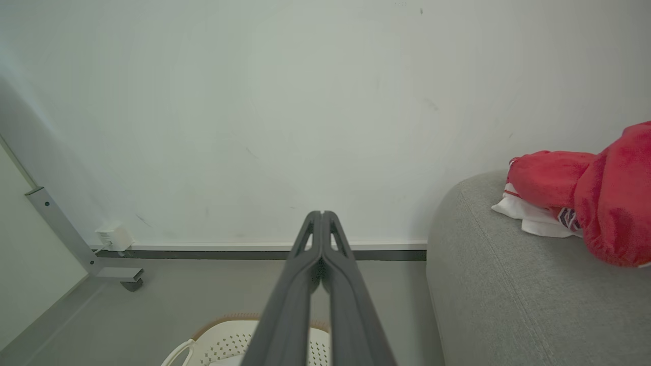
As seen in the photo, which lies farther from the camera: the surface at x=253, y=108 or the surface at x=180, y=164?
The surface at x=180, y=164
How far does the camera sit from the surface at x=108, y=107 (m)? No need to be exact.
Approx. 0.62 m
What is the true 3D distance from the surface at x=190, y=343 to the surface at x=253, y=108 (m)? No need to be exact.
Approx. 0.49 m
